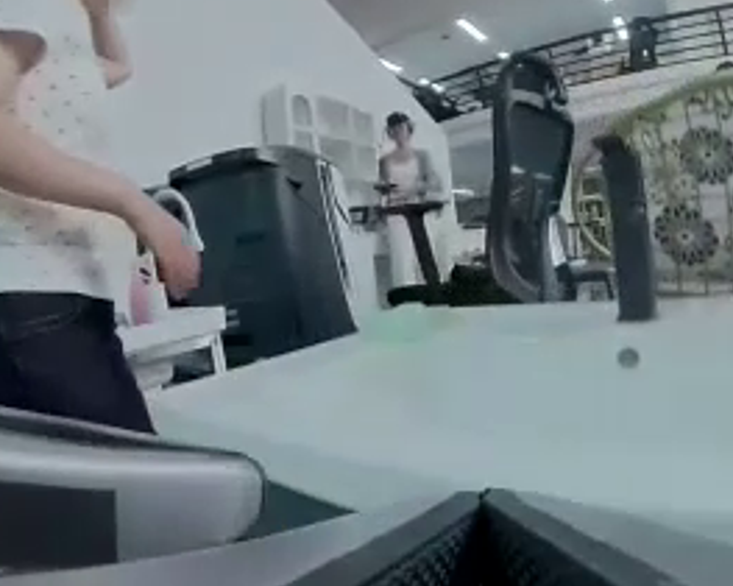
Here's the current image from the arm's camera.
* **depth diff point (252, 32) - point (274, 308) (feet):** 5
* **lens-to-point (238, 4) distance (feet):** 9
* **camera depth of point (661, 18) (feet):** 13
